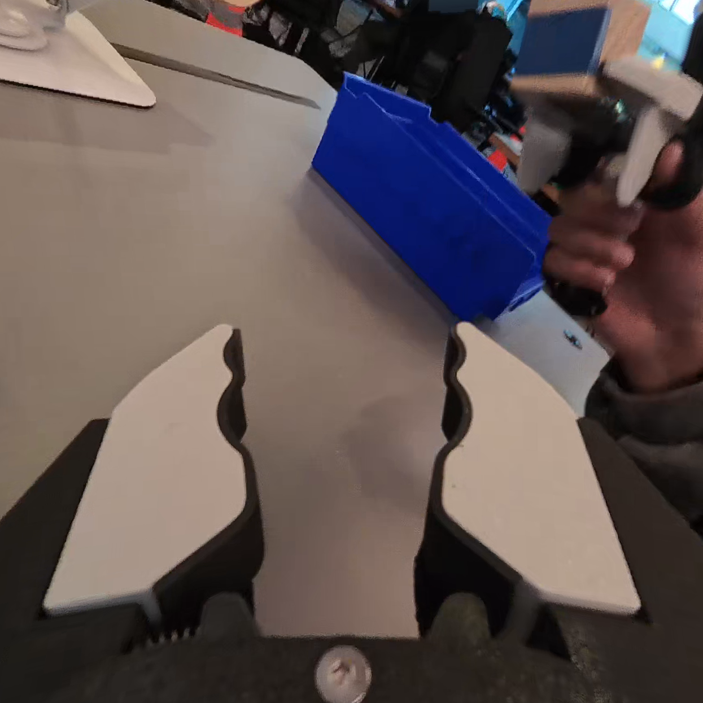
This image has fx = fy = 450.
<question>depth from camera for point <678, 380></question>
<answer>0.312 metres</answer>
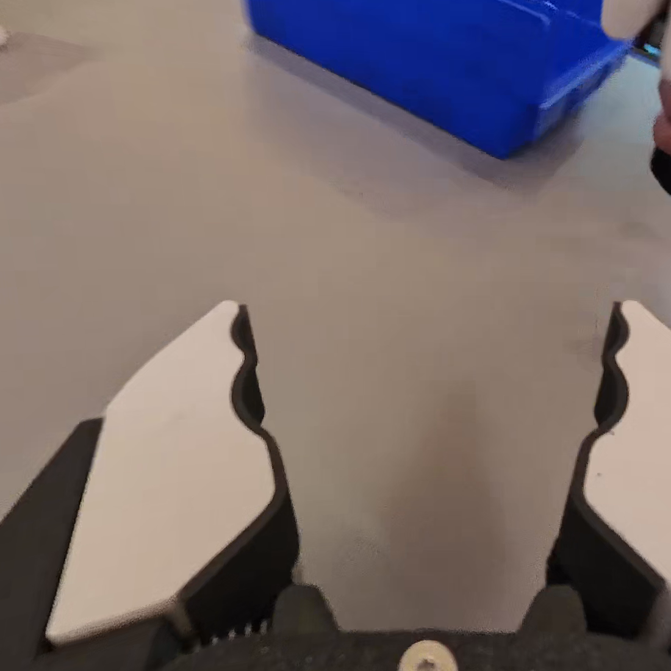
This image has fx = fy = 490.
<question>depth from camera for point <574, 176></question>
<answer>0.345 metres</answer>
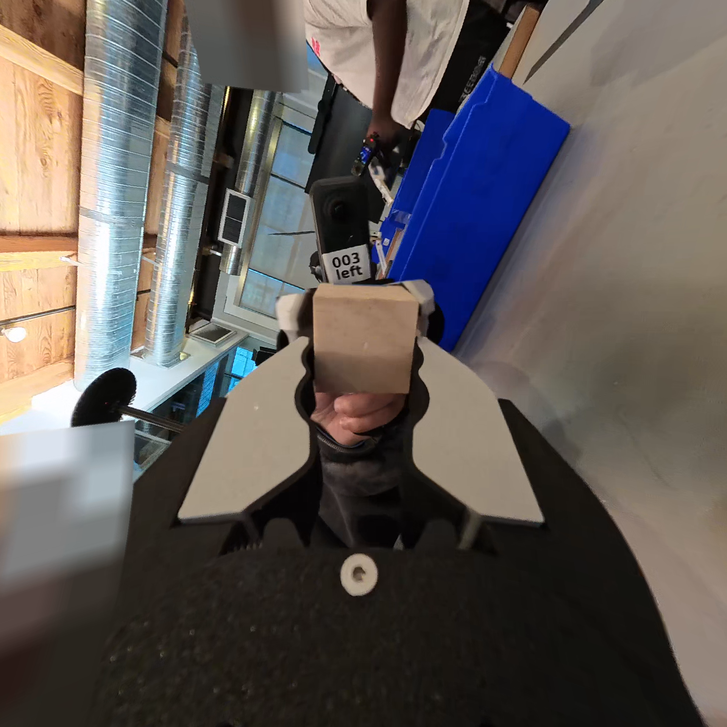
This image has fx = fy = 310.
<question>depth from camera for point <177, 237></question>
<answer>3.109 metres</answer>
